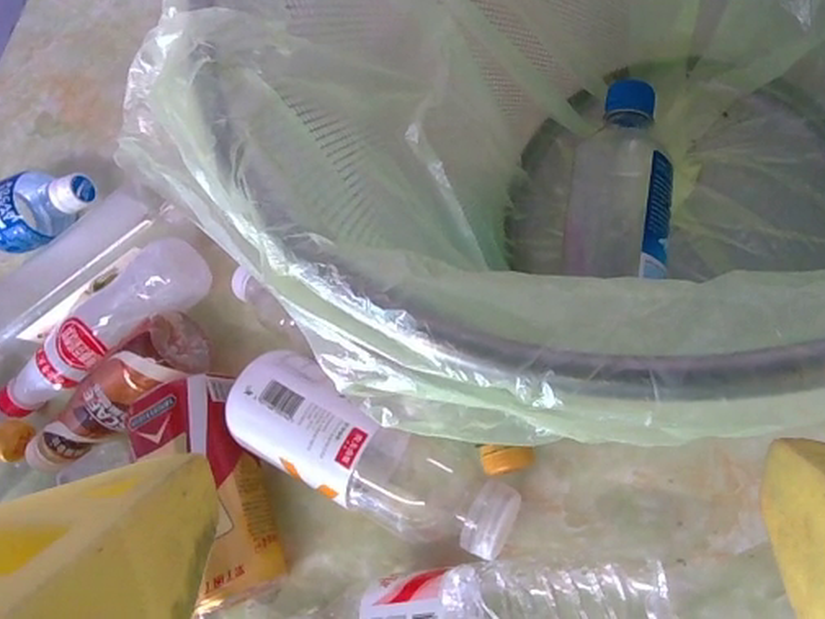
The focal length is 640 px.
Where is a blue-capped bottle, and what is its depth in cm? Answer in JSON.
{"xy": [618, 219], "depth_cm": 39.7}
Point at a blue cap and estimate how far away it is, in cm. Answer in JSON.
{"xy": [628, 95], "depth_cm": 40.5}
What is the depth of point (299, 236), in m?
0.146
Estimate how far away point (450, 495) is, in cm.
35.6
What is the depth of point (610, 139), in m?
0.412
